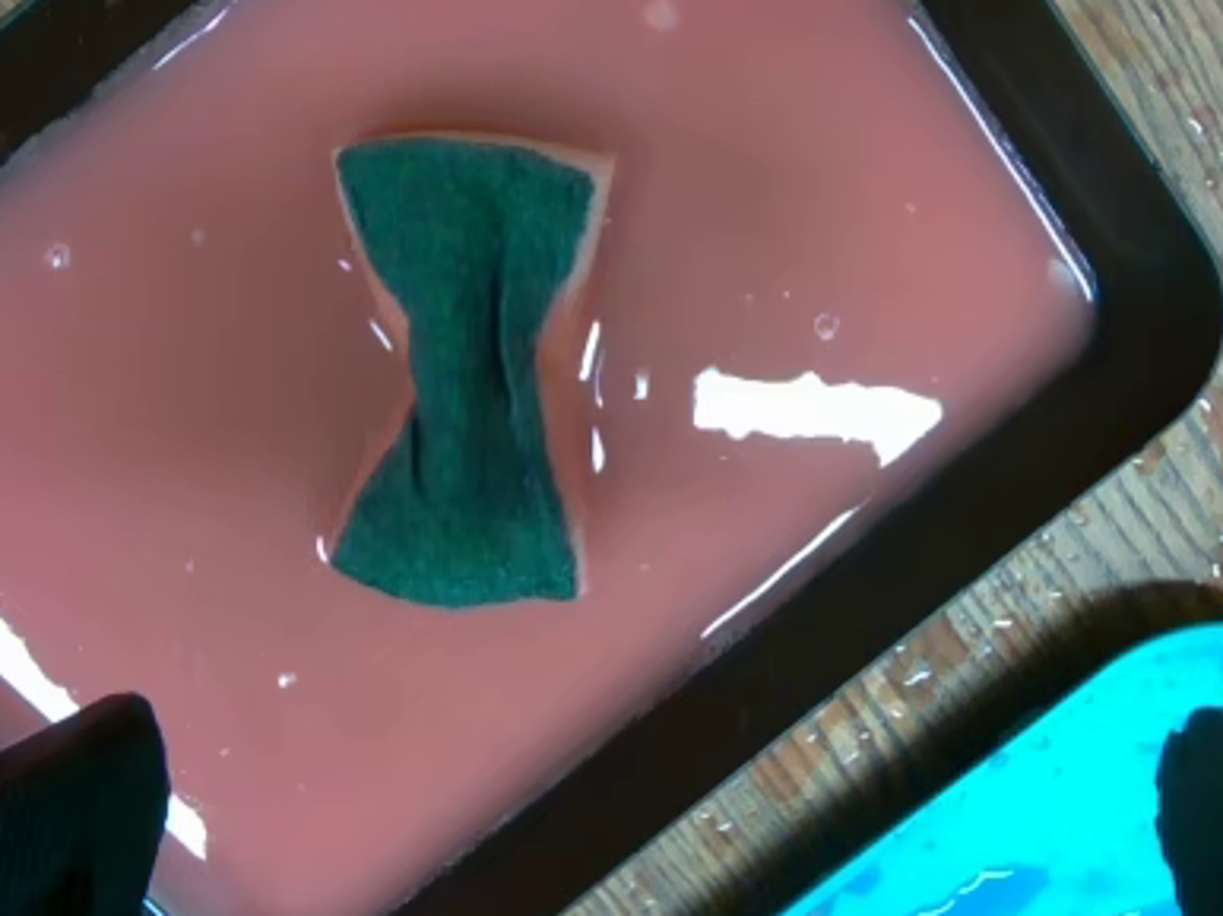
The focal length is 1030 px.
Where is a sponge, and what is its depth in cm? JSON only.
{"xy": [476, 210], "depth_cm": 18.6}
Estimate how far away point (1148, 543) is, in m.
0.25
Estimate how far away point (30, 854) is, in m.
0.08
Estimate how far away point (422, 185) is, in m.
0.18
